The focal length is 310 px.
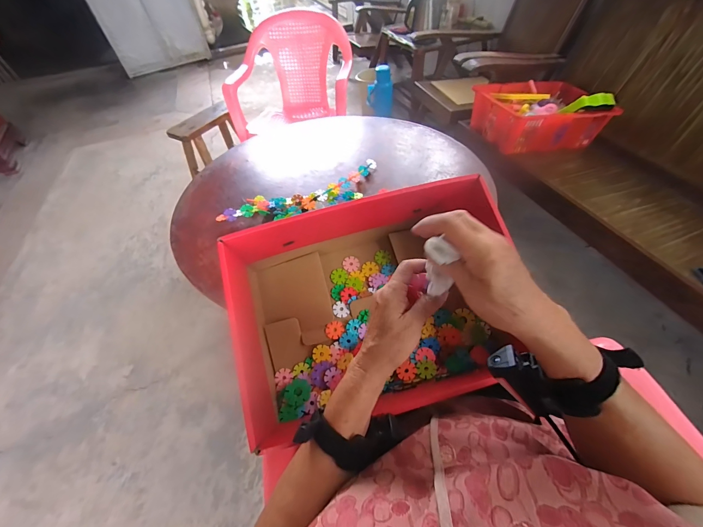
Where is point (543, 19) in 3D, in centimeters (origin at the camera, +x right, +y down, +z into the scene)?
(82.0, -104.3, 133.2)

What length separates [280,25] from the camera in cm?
132.3

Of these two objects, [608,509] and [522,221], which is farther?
[522,221]

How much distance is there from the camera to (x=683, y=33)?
3.234 feet

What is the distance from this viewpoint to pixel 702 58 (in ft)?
3.15

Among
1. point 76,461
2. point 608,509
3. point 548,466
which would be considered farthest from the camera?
point 76,461

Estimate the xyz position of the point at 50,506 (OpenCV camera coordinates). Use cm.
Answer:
(-79.9, 64.5, 83.0)

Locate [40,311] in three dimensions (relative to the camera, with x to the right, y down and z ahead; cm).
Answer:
(-125.3, 19.2, 125.6)

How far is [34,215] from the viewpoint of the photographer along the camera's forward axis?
64.30 inches

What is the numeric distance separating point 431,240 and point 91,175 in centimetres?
230.2

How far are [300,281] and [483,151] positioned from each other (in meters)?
1.07

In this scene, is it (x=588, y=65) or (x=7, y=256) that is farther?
(x=7, y=256)

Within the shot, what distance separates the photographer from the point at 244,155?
3.094 ft

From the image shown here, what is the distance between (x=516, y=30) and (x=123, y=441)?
2.23 meters

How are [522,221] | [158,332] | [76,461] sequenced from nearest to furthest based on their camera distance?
[76,461], [158,332], [522,221]

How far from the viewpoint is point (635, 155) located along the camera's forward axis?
1.13 meters

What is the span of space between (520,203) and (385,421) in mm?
1285

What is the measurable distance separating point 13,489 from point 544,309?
4.507 feet

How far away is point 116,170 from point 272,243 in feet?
6.44

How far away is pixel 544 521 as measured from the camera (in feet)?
0.66

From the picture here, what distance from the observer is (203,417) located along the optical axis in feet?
3.21

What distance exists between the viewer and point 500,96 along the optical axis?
47.34 inches

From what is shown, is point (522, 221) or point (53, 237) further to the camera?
point (53, 237)
